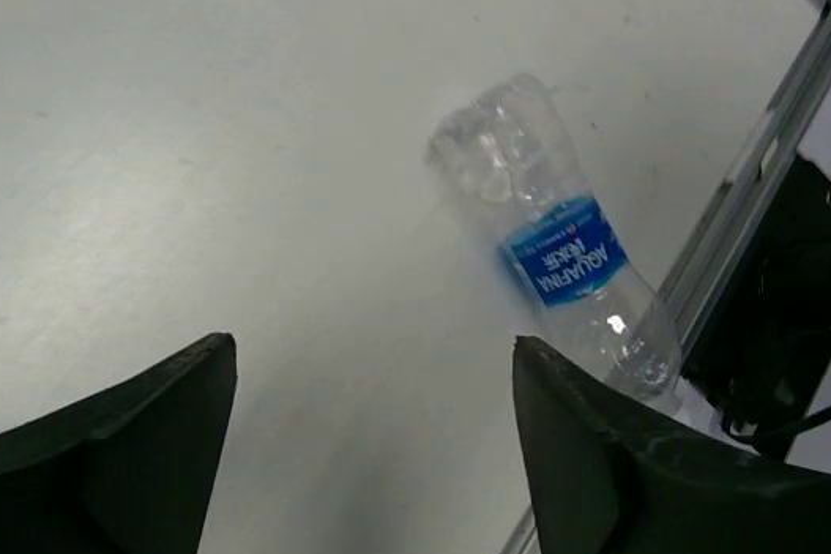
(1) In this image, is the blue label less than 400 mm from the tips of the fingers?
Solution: yes
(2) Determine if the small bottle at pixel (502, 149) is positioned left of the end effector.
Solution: no
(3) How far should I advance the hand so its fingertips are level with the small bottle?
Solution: 188 mm
